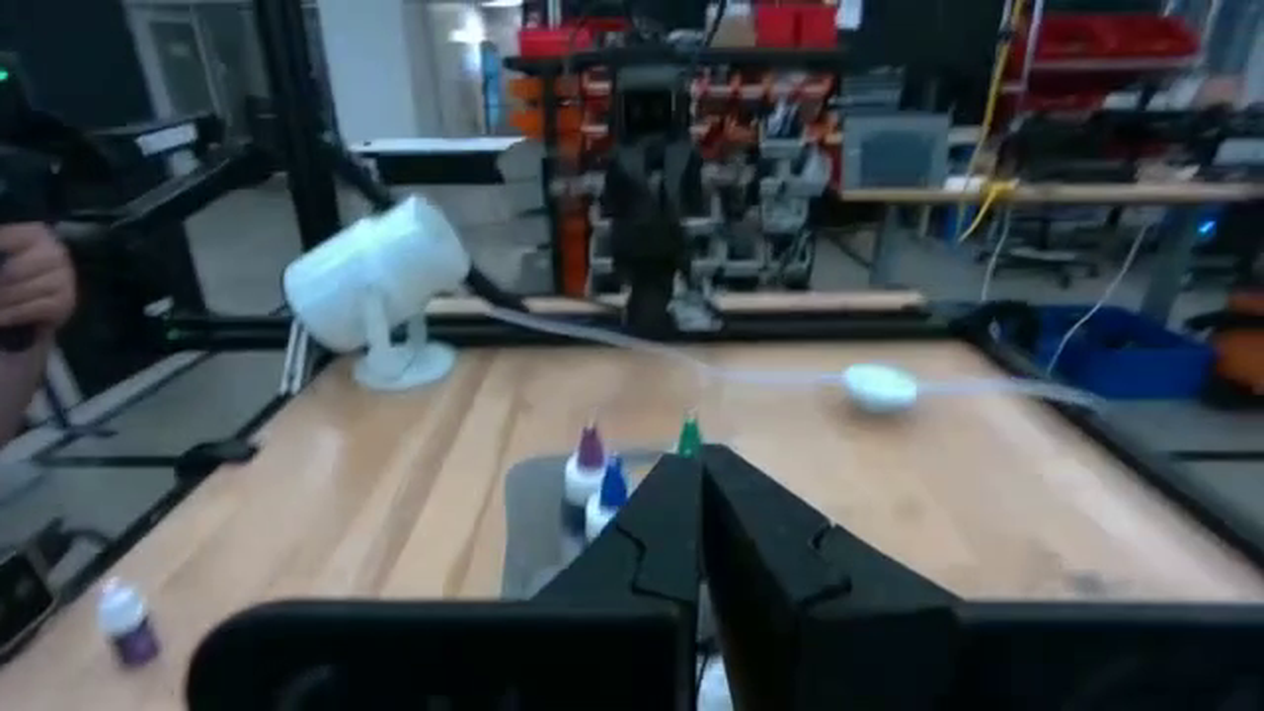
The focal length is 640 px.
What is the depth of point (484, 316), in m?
0.759
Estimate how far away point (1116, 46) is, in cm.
322.4
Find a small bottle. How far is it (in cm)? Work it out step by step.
Position in the image: (121, 605)
Edge pixels: (110, 579), (139, 665)
Size in the image = sqrt((139 - 110)**2 + (665 - 579)**2) = 91 px
Actual size ~ 5.0 cm
Depth = focal length * actual size / size in the image = 640 * 5.0 / 91 = 35.2 cm
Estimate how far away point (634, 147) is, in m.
0.515
